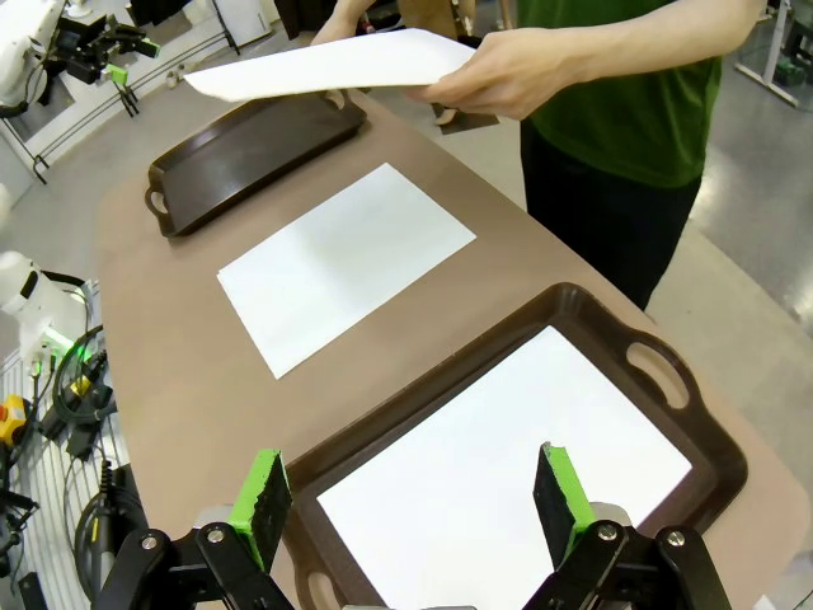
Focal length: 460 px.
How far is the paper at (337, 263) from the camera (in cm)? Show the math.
Actual span ≈ 29.9 cm
Opposite edges: (245, 327), (431, 199)
Apparent span = √((431 - 245)² + (327 - 199)²) = 226 px
Distance from the camera = focal length × actual span / apparent span = 460 × 29.9 / 226 = 60.9 cm
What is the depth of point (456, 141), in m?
1.98
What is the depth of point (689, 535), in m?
0.08
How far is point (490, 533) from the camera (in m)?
0.37
